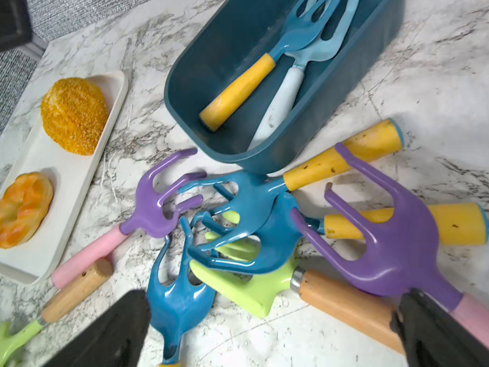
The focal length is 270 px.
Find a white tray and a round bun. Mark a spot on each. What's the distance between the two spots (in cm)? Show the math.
White tray: at (67, 171), depth ≈ 41.7 cm
Round bun: at (73, 114), depth ≈ 38.0 cm
Offset in the image plane ≈ 8.7 cm
Depth offset = 41.7 − 38.0 = 3.7 cm
Total distance = √(offset in the image plane² + depth offset²) = √(8.7² + 3.7²) = 9.5 cm
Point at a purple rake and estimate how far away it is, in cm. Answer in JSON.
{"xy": [393, 239], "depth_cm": 17.6}
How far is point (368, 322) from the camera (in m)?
0.171
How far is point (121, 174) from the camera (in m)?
0.366
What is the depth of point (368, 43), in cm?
22.9
